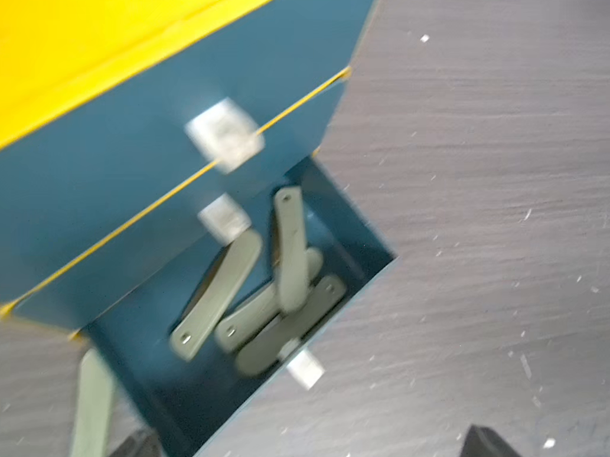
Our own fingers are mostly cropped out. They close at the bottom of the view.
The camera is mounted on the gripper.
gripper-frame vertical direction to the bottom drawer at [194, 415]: down
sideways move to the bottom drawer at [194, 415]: left 7.6 centimeters
